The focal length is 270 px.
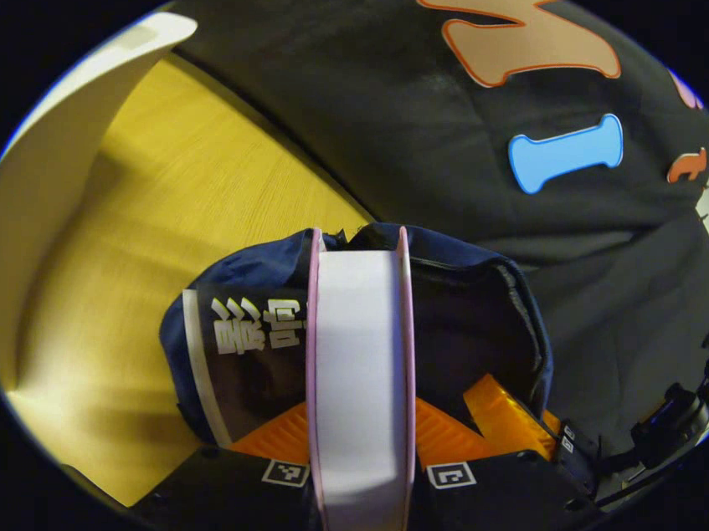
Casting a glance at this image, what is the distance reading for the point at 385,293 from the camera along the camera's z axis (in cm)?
10.2

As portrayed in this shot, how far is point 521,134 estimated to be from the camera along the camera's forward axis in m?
0.284

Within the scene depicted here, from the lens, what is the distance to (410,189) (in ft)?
1.359

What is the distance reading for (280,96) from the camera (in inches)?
12.66

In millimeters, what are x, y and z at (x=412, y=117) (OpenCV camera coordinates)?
(77, -240, 320)

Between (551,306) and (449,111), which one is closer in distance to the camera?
(449,111)

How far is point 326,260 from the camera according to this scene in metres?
0.108

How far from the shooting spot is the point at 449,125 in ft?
1.026

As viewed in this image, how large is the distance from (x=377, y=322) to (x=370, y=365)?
0.018 meters

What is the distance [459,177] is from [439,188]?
0.125 ft

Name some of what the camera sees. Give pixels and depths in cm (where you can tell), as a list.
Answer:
- pink-covered book [361, 376]: 8.8 cm
- yellow wooden table [168, 225]
- navy schoolbag [478, 309]
- white bookshelf panel [43, 184]

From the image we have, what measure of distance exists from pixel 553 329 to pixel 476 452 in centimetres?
67.3

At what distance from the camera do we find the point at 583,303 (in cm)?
46.9

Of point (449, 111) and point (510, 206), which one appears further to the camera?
point (510, 206)

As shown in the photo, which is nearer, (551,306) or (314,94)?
(314,94)

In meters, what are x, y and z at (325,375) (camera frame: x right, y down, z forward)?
(-0.011, 0.044, 0.088)

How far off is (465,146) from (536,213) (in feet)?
0.609

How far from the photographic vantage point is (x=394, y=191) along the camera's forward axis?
430 millimetres
